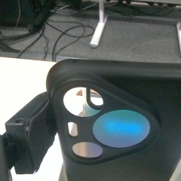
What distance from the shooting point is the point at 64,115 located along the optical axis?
3.23 inches

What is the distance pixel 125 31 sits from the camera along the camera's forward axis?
1499 mm

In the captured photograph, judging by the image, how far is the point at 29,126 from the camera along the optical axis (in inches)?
2.68

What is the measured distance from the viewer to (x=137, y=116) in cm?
7.7

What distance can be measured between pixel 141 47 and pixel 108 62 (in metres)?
1.395

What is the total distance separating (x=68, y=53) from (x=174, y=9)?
4.258 feet

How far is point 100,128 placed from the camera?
83mm

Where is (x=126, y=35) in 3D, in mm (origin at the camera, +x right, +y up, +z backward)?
(329, 500, -1466)

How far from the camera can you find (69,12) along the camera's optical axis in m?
1.758

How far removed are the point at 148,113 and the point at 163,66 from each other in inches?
0.87

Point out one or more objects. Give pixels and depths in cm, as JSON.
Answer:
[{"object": "black phone case", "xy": [159, 87], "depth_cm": 6.9}]

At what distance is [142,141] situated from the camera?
8.4 cm

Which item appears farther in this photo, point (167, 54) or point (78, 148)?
point (167, 54)

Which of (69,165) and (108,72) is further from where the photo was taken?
(69,165)

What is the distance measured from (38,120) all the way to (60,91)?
0.016 metres

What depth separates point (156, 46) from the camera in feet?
4.432

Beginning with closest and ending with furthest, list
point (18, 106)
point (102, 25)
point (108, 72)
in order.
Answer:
point (108, 72) < point (18, 106) < point (102, 25)

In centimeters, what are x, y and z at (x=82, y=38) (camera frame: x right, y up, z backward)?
(-6.6, 45.8, -146.5)
